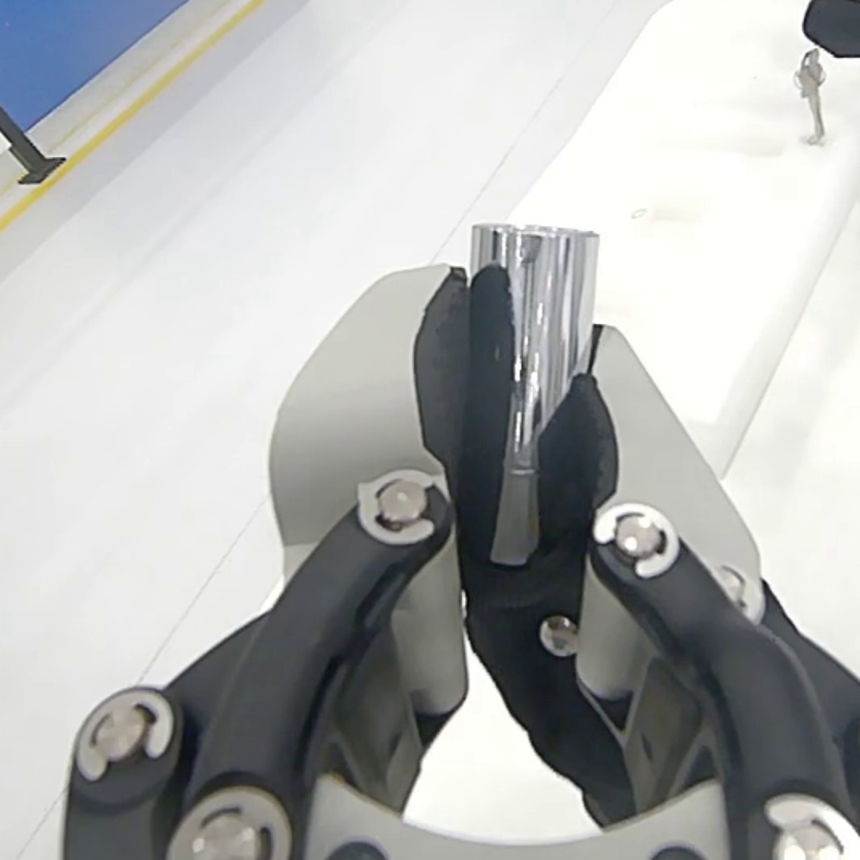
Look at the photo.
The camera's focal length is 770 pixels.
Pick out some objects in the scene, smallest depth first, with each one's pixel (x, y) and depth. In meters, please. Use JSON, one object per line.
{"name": "small metal part", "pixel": [127, 724], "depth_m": 0.072}
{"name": "small metal part", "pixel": [393, 507], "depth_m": 0.090}
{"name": "small metal part", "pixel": [637, 531], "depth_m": 0.091}

